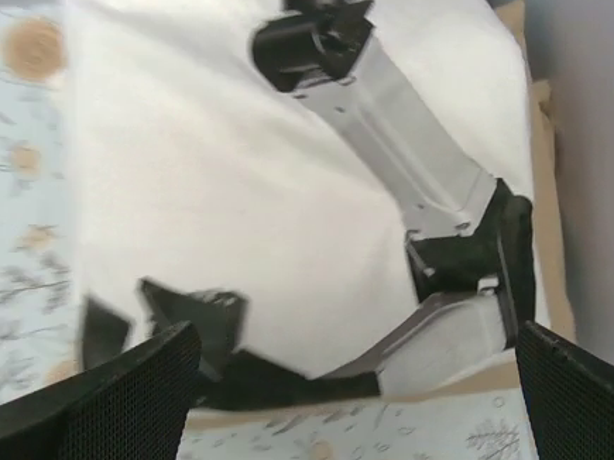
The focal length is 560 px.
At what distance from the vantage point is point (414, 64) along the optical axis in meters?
0.25

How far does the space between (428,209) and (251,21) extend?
125mm

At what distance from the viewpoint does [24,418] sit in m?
0.09

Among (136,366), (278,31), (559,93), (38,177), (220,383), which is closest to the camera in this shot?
(136,366)

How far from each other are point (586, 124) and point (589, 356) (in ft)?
0.70

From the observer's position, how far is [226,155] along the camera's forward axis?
0.824 ft

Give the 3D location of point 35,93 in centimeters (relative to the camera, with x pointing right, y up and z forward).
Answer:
(-15.8, 7.9, 34.6)

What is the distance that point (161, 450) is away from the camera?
4.75 inches

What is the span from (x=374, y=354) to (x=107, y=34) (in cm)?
19.3

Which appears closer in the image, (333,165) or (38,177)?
(333,165)

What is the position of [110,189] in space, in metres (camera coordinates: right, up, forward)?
(-0.087, 0.018, 0.260)

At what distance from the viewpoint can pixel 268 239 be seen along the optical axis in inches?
9.68

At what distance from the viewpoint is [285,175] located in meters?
0.25

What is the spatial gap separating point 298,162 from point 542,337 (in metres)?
0.15

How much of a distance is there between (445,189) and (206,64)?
12.2cm

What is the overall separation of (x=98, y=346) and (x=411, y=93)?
0.565 ft

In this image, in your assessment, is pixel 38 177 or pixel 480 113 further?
pixel 38 177

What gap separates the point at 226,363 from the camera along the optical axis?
0.24m

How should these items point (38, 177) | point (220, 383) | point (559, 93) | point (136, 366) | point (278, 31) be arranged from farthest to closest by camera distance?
1. point (38, 177)
2. point (559, 93)
3. point (278, 31)
4. point (220, 383)
5. point (136, 366)

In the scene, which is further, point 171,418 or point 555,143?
point 555,143

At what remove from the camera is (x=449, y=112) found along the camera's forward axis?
0.24 metres

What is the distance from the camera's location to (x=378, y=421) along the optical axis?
12.38 inches

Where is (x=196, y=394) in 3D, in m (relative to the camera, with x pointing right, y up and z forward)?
(-0.047, -0.071, 0.239)
